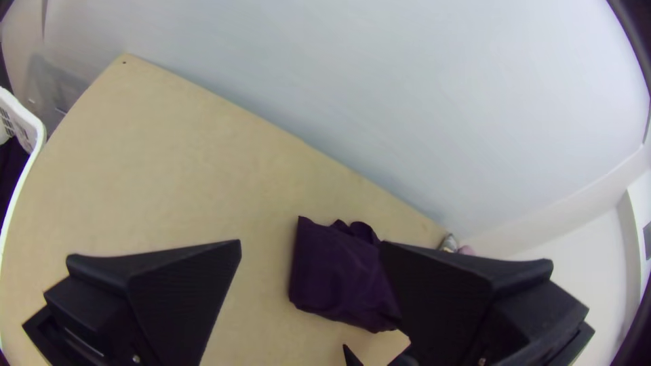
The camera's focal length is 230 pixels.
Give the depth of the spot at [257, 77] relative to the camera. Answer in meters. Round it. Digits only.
0.39
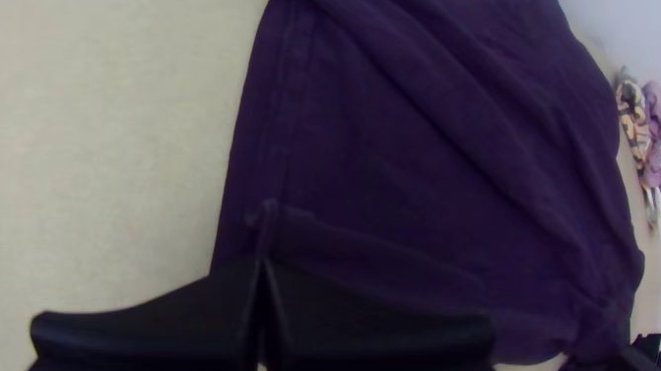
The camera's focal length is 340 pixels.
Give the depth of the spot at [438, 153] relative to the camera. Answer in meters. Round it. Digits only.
0.23
